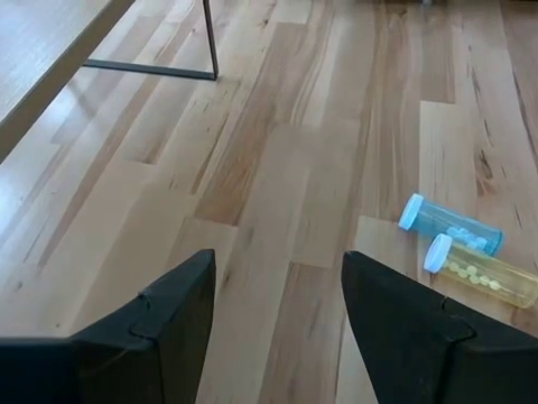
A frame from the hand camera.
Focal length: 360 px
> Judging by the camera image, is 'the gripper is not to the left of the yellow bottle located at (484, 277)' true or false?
false
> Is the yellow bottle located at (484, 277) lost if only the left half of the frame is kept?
yes
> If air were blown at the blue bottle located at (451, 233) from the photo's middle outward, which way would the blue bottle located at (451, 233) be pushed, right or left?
right
